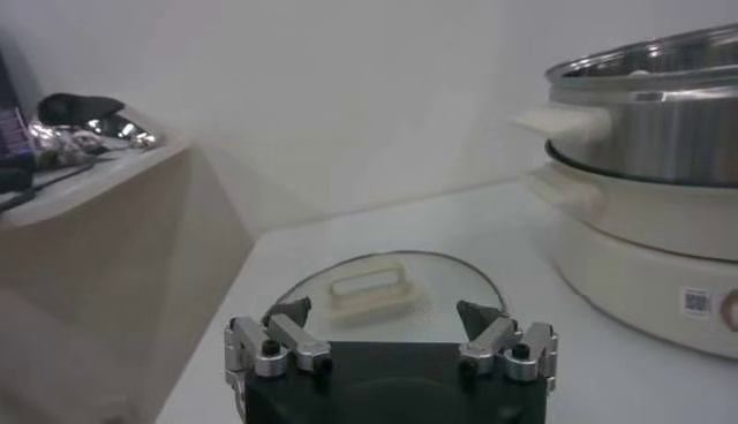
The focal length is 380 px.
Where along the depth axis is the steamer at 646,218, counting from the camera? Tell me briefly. The steamer at 646,218 is at a depth of 27.9 cm.
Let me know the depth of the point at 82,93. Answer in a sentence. The camera sees the point at 82,93 at a depth of 62.5 cm.
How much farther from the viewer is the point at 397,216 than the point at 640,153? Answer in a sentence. In this image, the point at 397,216 is behind the point at 640,153 by roughly 39.3 cm.
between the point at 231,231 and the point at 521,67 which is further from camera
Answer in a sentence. Depth comparison of the point at 231,231 and the point at 521,67: the farther is the point at 231,231.
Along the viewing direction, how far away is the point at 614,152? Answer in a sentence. From where the picture was taken, the point at 614,152 is about 27.9 cm away.
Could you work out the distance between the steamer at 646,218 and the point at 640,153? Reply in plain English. Straight-line distance, the steamer at 646,218 to the point at 640,153: 5.1 cm.
